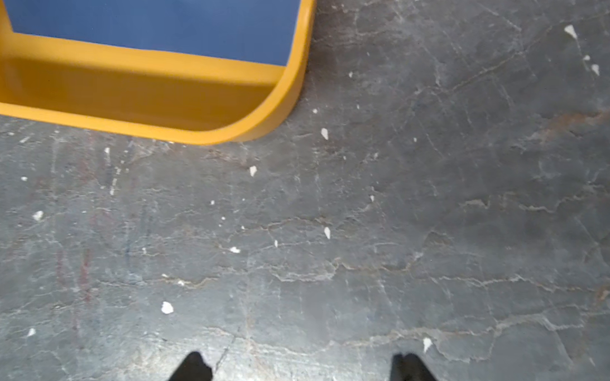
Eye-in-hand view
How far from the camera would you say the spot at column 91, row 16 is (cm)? I'd estimate 22.7 centimeters.
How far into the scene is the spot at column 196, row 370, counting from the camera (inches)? Maybe 3.6 inches.
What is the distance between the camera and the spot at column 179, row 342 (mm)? Roughly 243 millimeters from the viewpoint.
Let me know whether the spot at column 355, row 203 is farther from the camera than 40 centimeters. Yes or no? no
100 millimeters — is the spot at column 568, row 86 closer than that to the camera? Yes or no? no
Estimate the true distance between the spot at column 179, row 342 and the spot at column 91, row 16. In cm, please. About 19.8 centimeters, straight-line.
